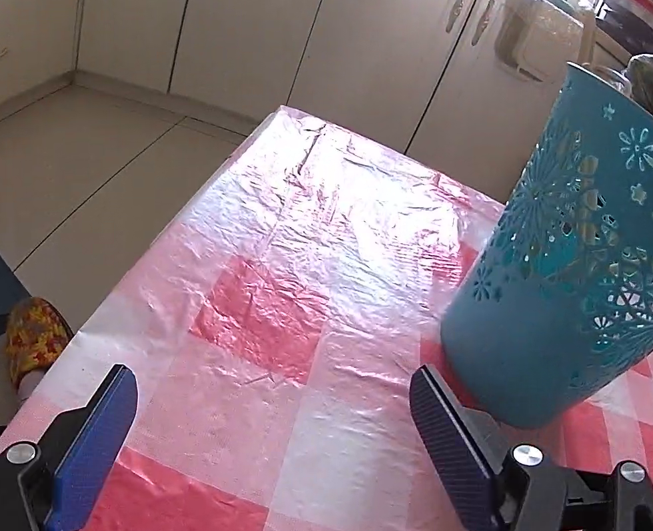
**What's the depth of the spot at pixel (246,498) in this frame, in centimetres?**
12.0cm.

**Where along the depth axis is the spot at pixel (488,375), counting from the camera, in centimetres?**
18.7cm.

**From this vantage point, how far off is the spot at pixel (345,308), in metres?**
0.206m.

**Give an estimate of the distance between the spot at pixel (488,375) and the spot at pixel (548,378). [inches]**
1.2in.

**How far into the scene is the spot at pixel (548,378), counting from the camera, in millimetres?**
166mm.

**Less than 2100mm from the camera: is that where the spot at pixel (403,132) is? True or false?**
True.

